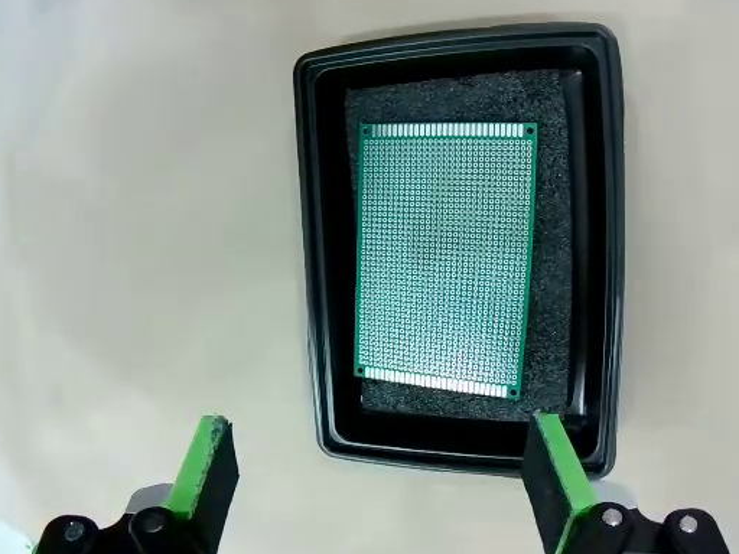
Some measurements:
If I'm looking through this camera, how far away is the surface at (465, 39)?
20.2 centimeters.

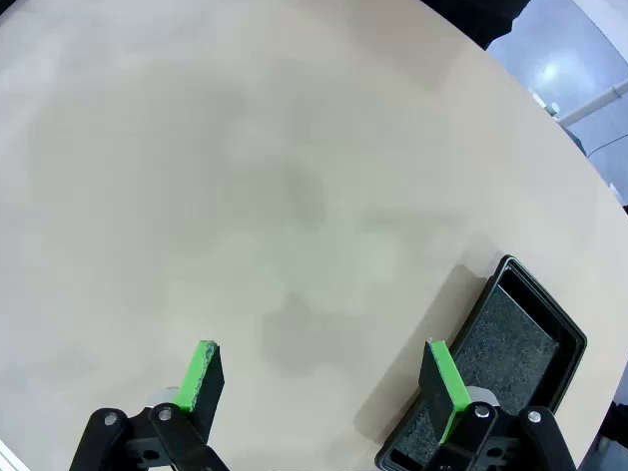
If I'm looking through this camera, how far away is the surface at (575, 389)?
27.9 centimeters.

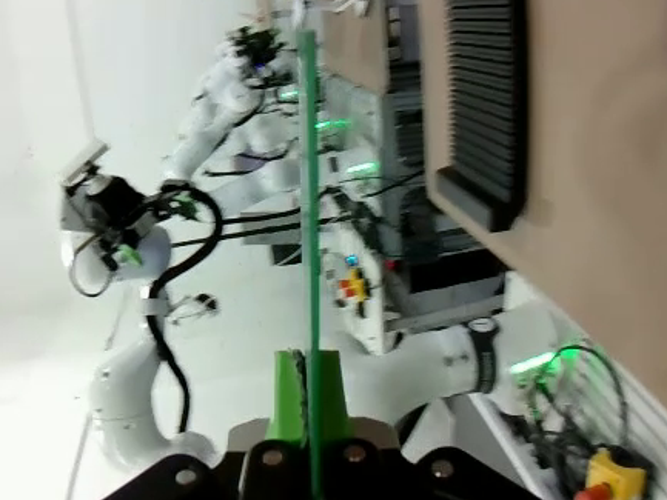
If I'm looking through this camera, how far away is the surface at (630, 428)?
67.3 centimeters.

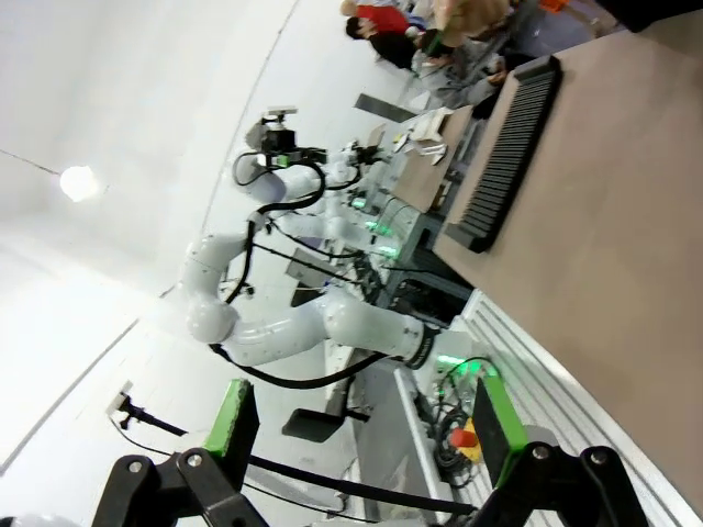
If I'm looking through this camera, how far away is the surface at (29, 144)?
399.8 centimeters.

